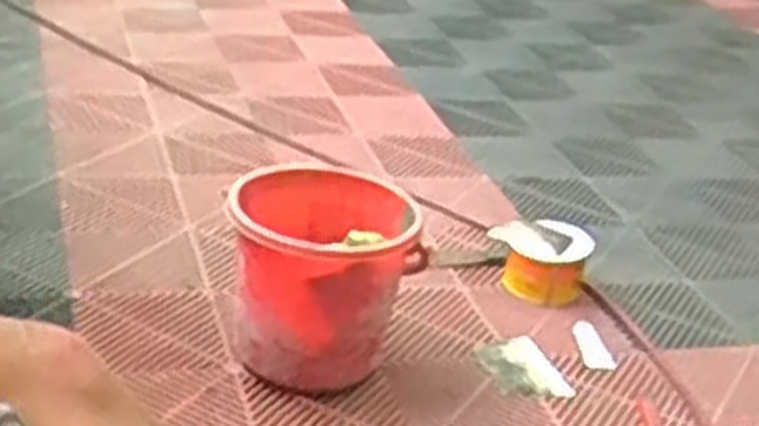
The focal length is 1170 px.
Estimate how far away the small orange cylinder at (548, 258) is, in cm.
182.2
